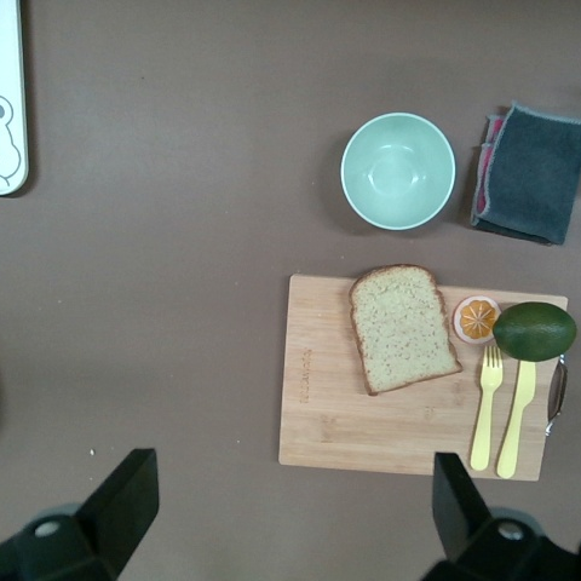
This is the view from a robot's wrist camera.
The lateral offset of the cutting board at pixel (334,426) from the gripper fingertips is 0.019 m right.
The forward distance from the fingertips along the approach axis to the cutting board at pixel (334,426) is 0.399 m.
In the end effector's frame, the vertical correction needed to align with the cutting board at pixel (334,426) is 0.153 m down.
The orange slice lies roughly 0.429 m from the fingertips.
